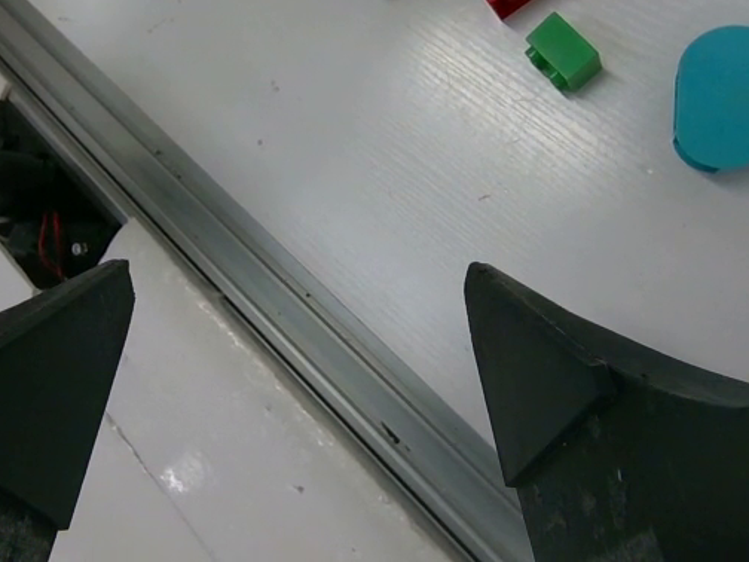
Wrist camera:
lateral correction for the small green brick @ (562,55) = right
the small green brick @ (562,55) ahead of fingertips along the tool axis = 6.3 in
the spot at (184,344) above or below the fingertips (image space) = below
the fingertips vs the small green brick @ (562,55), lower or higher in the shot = lower
